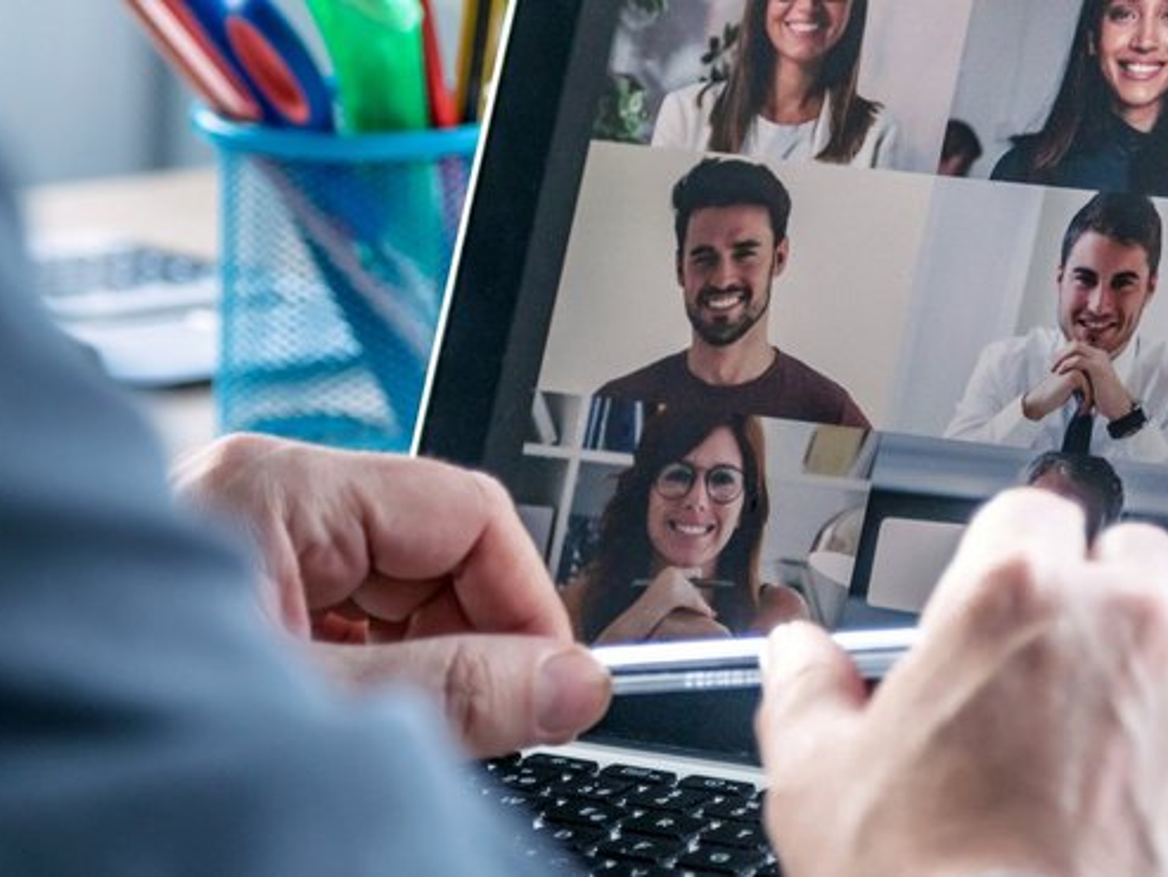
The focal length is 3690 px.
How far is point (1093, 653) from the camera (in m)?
0.81
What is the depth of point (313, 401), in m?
1.20
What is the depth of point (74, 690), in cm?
57.5
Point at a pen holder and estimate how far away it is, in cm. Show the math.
Location: (332, 278)
Opposite edges: (311, 442), (349, 138)
Size in the image = √((349 - 311)² + (442 - 138)²) = 306 px
True size ≈ 9.8 cm
Distance from the camera = focal length · true size / size in the image = 3690 · 9.8 / 306 = 118.2 cm
